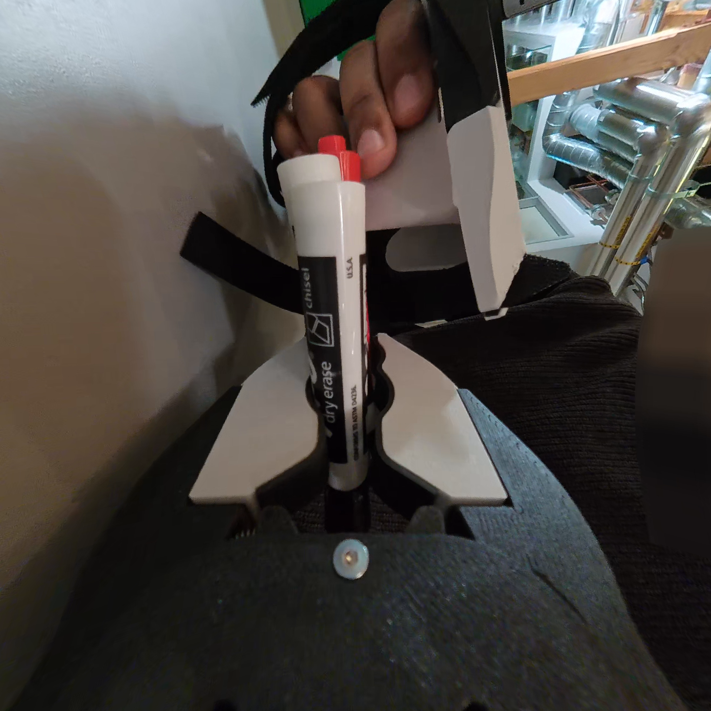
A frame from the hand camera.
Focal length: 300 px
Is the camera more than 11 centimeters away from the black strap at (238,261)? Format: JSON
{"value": true}
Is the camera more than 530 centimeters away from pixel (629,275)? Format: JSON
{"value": false}
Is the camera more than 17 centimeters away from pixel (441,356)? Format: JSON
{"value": true}
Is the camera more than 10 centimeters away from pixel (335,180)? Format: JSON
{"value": false}
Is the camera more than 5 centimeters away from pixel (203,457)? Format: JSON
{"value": true}
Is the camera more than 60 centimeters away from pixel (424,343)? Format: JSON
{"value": false}
